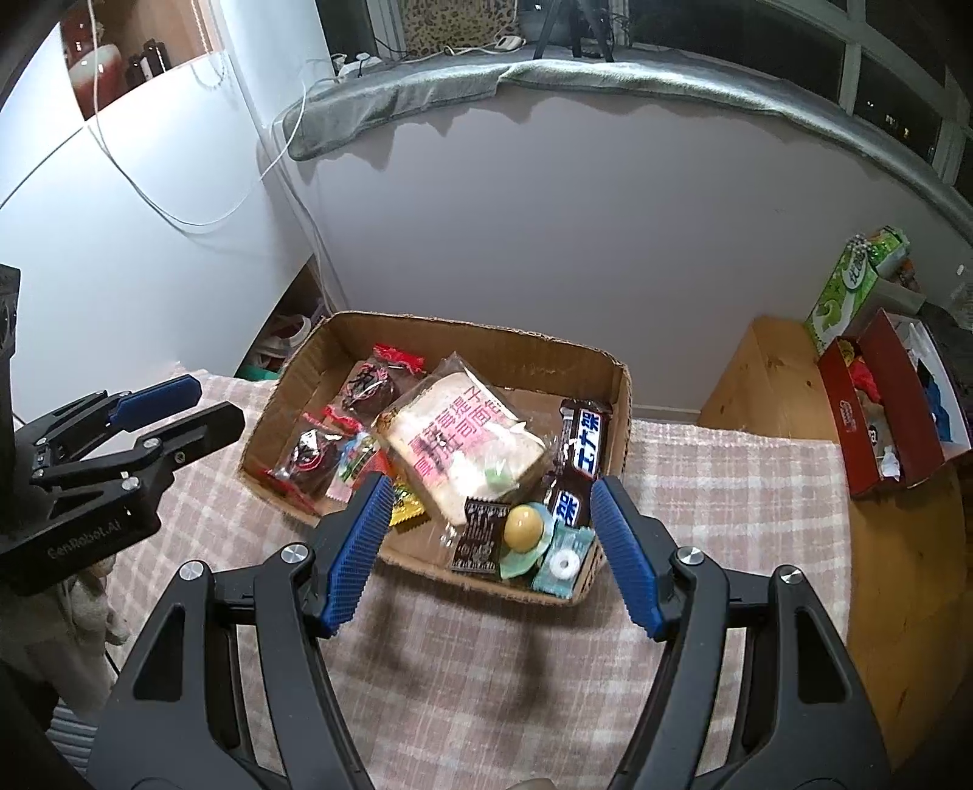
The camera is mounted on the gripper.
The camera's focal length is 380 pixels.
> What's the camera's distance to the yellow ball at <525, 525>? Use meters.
0.21 m
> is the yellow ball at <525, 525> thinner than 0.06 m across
Yes
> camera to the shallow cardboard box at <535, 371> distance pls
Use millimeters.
290 mm
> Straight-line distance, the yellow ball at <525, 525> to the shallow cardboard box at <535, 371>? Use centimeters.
12 cm
